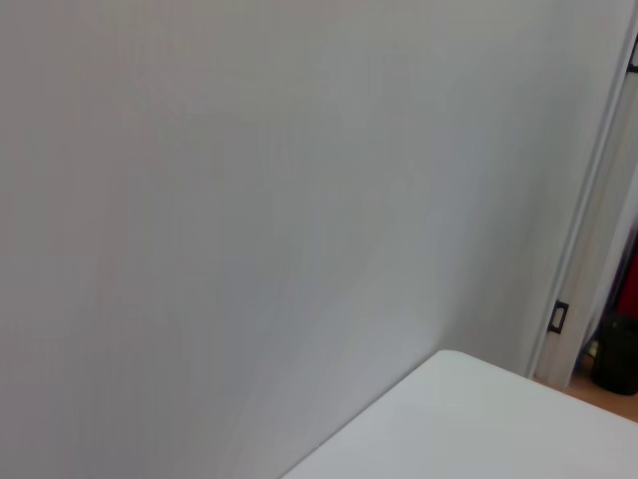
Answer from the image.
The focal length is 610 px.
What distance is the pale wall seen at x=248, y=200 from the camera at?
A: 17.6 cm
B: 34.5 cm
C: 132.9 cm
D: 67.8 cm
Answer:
B
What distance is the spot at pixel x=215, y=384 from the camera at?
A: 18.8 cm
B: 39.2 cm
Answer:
B
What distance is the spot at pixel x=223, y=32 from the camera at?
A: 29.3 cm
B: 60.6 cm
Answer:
A
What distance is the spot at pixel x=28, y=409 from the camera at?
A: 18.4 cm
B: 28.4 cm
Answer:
B
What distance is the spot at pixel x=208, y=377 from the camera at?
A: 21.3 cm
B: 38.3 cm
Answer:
B
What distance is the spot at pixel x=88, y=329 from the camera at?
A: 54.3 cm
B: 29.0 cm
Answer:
B
